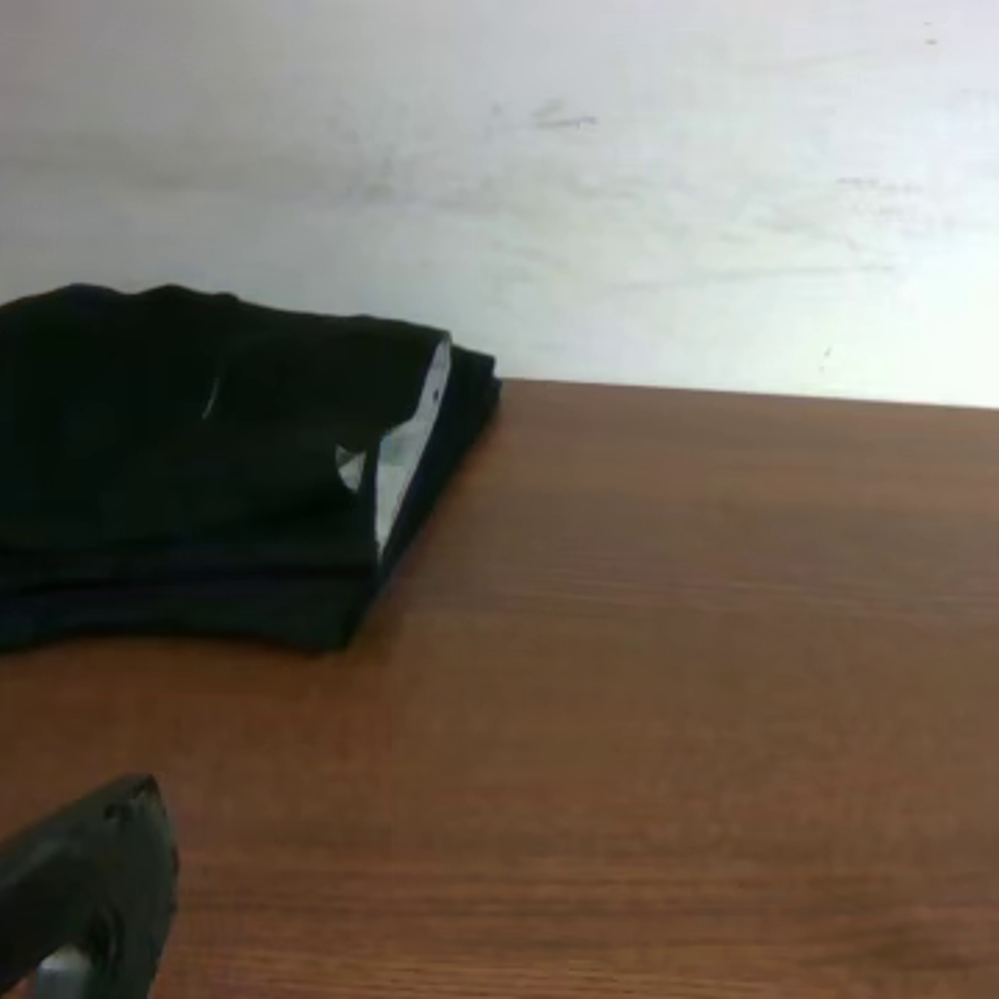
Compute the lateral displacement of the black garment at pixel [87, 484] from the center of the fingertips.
Left 0.227 m.

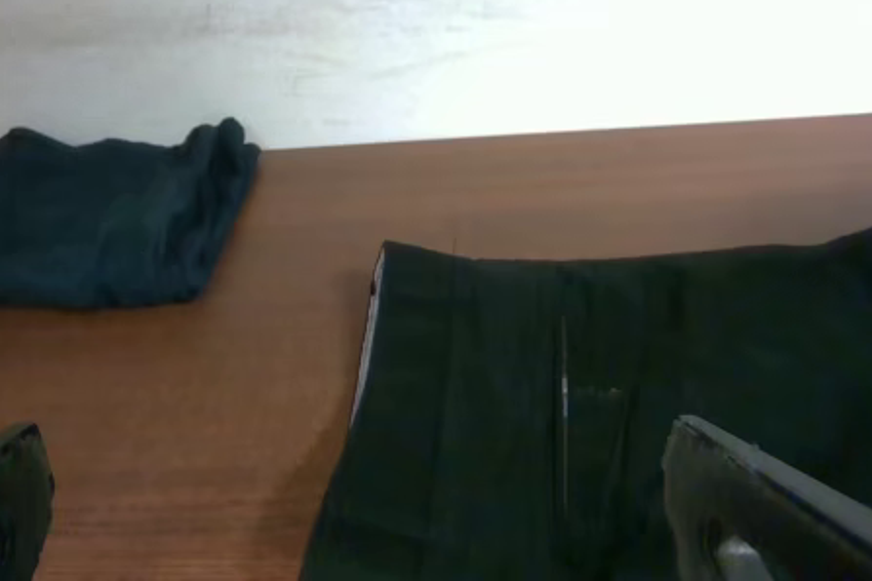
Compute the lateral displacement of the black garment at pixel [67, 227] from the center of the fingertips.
Left 0.222 m.

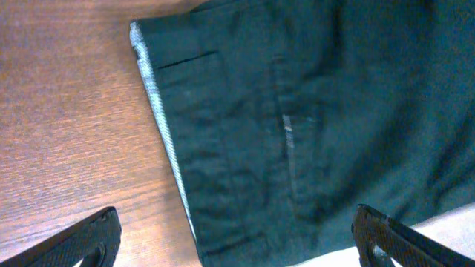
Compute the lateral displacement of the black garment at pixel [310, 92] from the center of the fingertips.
Right 0.072 m.

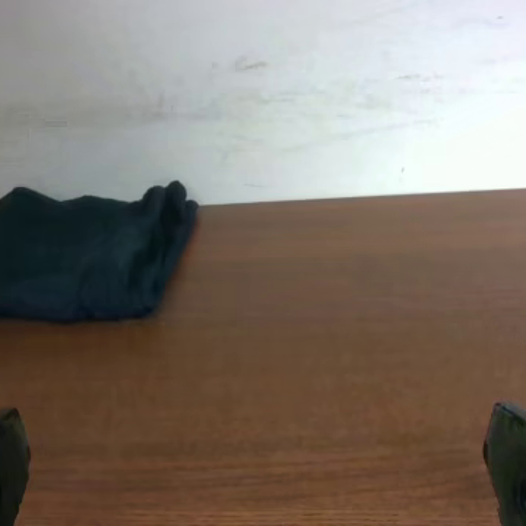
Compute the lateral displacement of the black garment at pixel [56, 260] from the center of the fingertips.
Left 0.209 m.

